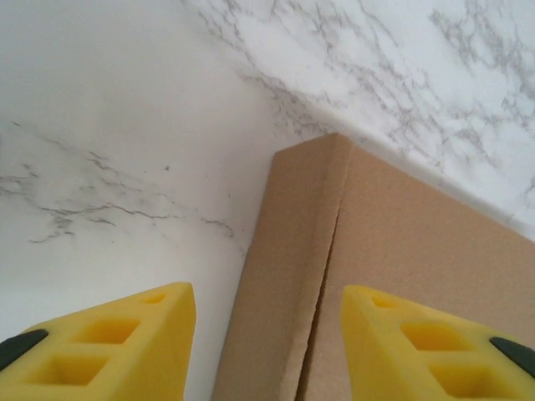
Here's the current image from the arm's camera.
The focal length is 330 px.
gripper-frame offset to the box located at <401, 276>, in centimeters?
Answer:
right: 5.8 centimetres, down: 2.7 centimetres, forward: 4.1 centimetres
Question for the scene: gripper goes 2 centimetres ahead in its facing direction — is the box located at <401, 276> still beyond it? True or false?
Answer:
true
